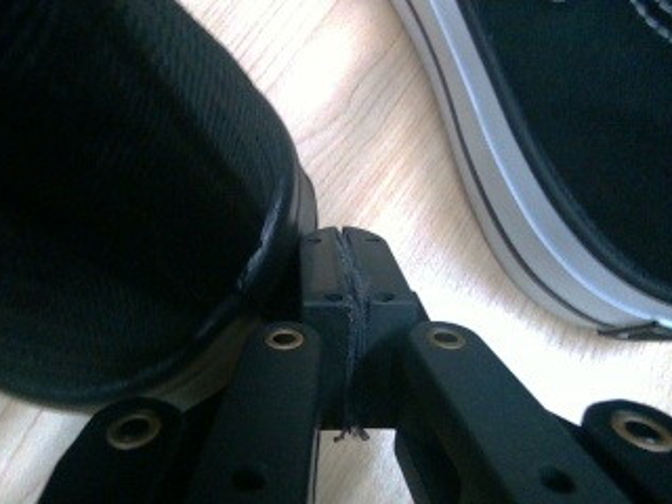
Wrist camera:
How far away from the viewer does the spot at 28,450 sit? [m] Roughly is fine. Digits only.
0.10
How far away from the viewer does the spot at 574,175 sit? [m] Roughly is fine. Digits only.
0.10
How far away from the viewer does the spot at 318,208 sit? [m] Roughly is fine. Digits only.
0.13
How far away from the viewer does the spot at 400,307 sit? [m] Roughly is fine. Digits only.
0.08
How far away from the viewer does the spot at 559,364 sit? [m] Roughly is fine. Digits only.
0.12
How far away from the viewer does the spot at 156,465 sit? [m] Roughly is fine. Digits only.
0.05
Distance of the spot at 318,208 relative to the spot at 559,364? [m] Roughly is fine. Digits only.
0.07
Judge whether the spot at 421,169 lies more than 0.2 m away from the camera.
nope
